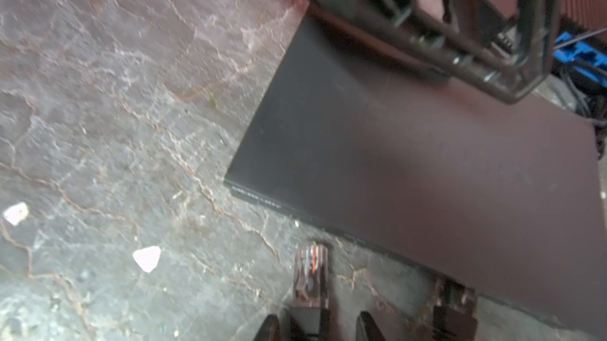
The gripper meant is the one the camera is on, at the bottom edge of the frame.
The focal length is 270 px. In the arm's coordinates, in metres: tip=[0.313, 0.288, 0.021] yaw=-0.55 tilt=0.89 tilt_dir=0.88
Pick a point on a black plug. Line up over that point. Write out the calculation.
Black plug: pixel (309, 311)
Spot straight below the gripper: (308, 328)
Error right in the picture ≈ 0.000 m
Error up in the picture ≈ 0.005 m
Picture right, in the arm's axes = (cos(yaw), sin(yaw)) = (cos(-0.55), sin(-0.55)) = (0.853, -0.523)
Picture up, in the arm's axes = (-sin(yaw), cos(yaw)) = (0.523, 0.853)
Move = error right × picture right + error up × picture up = 0.000 × (0.853, -0.523) + 0.005 × (0.523, 0.853) = (0.003, 0.004) m
New position = tip + move = (0.313, 0.288) + (0.003, 0.004) = (0.316, 0.292) m
Length of the move = √(0.003² + 0.004²) = 0.005 m
Lined up already (within 0.02 m)? 0.005 < 0.02, so yes
